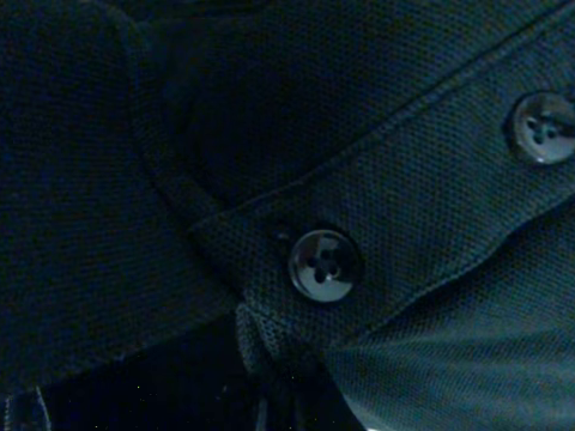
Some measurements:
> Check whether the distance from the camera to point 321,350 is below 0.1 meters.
yep
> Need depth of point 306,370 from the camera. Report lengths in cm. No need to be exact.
7 centimeters
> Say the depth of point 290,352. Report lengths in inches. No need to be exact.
3 inches
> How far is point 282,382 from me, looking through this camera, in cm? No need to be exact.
7 centimeters
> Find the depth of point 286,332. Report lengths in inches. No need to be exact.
3 inches
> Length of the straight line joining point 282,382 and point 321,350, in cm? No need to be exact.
1 centimeter
